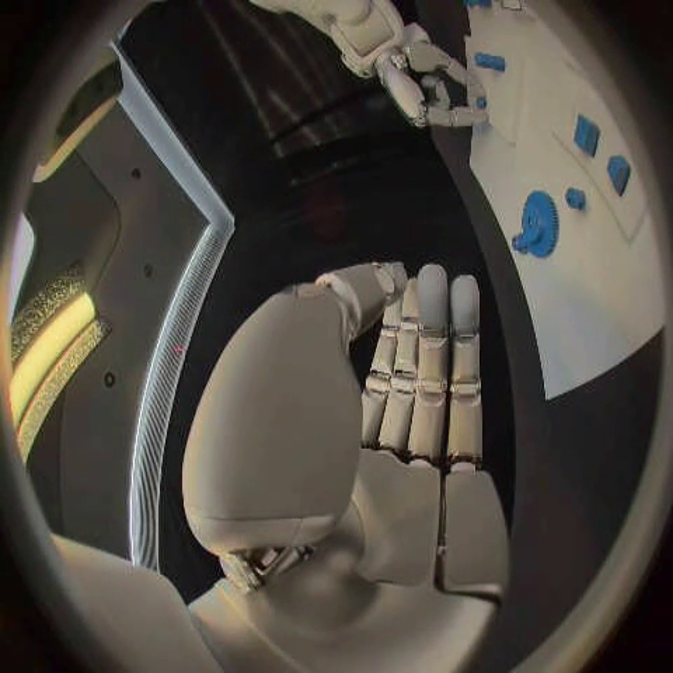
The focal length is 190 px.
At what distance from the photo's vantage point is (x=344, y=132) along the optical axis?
101.5 cm

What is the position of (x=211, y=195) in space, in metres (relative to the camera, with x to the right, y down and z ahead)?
(-1.140, -1.008, 1.293)

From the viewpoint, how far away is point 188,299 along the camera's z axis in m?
1.238

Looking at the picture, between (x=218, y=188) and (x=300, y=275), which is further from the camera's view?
(x=218, y=188)

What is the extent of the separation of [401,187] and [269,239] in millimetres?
911

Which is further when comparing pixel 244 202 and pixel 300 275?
pixel 244 202

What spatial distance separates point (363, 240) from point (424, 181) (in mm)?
475

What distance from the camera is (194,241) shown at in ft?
4.084

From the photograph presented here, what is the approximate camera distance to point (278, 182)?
1350 mm

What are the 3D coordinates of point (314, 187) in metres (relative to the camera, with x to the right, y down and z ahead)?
(-0.177, -0.885, 1.238)

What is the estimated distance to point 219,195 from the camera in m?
1.366

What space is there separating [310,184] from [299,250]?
565mm

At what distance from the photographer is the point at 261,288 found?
1.086 m

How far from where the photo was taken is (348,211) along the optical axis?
1.022 meters

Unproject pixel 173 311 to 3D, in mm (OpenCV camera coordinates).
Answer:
(-1283, -152, 1137)

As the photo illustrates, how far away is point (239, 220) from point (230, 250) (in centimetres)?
33.7

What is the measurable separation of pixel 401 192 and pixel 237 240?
4.375 feet

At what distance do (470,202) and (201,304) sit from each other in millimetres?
1762

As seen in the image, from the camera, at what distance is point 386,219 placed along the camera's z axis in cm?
90.2

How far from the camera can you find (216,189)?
133.8 centimetres
